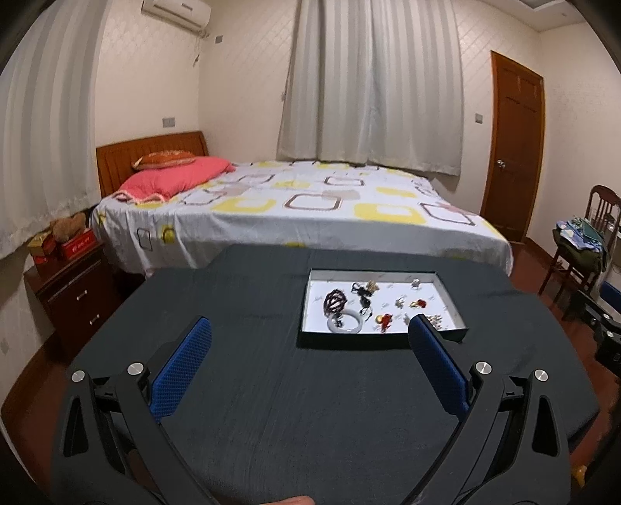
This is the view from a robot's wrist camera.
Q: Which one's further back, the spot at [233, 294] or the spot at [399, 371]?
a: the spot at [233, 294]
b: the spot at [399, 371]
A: a: the spot at [233, 294]
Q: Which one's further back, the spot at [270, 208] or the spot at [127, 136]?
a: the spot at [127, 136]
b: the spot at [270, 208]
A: a: the spot at [127, 136]
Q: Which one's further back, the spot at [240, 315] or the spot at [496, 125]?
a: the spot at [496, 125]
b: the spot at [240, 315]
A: a: the spot at [496, 125]
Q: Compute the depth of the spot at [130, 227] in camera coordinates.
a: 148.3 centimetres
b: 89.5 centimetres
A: b: 89.5 centimetres
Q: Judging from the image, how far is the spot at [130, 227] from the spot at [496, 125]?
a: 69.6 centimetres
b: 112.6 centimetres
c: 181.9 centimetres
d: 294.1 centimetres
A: d: 294.1 centimetres
